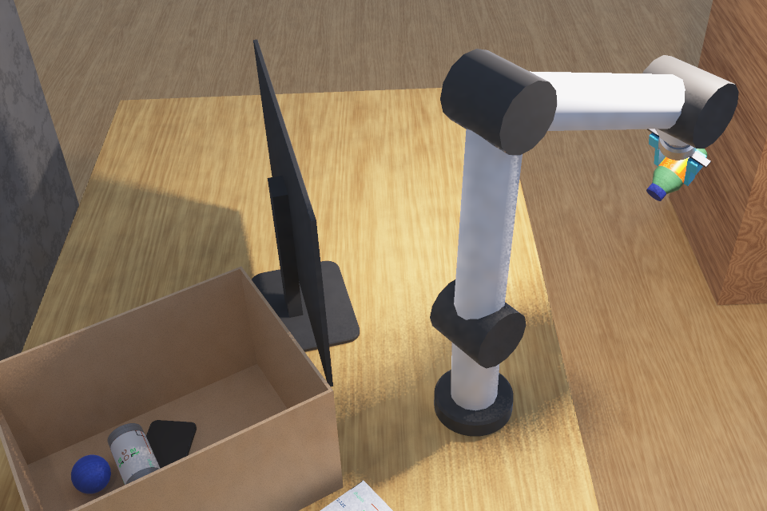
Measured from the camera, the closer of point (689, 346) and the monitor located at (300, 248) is the monitor located at (300, 248).
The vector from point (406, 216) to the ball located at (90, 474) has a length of 81 cm.
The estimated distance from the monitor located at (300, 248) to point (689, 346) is 140 cm.
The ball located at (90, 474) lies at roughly 129 cm from the camera.
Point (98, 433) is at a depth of 141 cm.
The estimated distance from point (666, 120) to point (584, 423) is 120 cm.
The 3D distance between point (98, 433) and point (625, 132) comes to 234 cm.
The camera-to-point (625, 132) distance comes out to 319 cm.
